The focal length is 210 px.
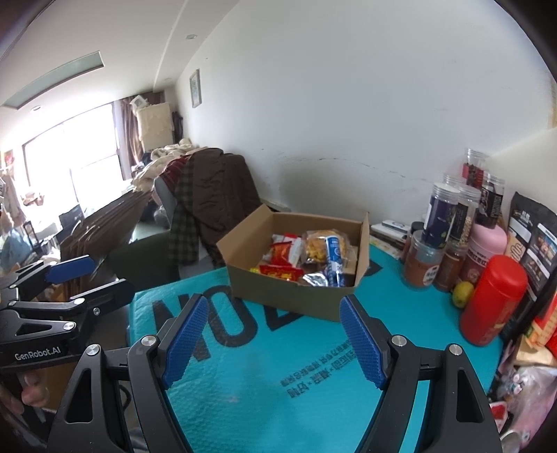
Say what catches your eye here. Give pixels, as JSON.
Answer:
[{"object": "red canister", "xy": [492, 297]}]

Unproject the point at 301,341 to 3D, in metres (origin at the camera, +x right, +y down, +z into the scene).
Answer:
(0.045, 0.171, 0.322)

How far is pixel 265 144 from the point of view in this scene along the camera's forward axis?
1048 millimetres

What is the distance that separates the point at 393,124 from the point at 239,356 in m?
0.67

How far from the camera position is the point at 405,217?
562 millimetres

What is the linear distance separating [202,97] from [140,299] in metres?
1.88

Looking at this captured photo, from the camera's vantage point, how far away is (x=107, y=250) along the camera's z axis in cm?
82.2

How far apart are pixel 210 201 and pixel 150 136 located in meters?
2.36

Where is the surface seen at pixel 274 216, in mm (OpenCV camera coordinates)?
(0, -55, 565)

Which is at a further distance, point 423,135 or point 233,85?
point 233,85

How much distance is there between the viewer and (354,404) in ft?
0.70

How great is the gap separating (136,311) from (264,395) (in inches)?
12.21

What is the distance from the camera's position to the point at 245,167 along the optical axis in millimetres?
983

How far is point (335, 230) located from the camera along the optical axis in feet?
1.55

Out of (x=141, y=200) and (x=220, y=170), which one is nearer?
(x=220, y=170)

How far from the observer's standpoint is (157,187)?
79.0cm

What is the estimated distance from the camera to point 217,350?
0.31 m

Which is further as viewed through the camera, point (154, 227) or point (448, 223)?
point (154, 227)
